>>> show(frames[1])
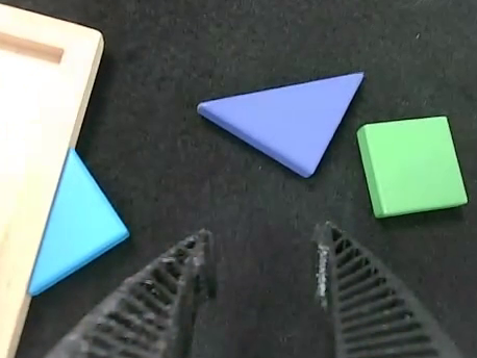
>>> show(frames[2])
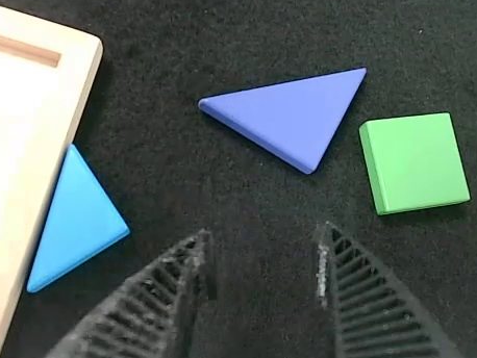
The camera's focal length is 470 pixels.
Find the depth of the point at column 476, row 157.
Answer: 0.190 meters
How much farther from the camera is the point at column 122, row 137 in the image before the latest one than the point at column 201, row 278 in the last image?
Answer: 0.048 meters
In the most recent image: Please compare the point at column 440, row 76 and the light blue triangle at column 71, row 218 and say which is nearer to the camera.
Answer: the light blue triangle at column 71, row 218
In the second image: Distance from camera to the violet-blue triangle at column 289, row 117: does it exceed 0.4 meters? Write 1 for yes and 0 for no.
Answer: 0
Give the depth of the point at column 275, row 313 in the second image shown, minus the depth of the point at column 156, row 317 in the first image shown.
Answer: 0.061 meters
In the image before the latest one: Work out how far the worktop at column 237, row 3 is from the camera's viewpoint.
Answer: 0.190 meters
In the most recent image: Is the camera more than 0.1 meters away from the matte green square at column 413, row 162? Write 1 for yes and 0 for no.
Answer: 1
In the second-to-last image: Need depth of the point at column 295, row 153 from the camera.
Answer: 0.170 meters
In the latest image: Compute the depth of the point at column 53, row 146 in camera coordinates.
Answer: 0.156 meters
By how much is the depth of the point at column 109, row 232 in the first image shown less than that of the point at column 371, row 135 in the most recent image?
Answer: 0.023 meters
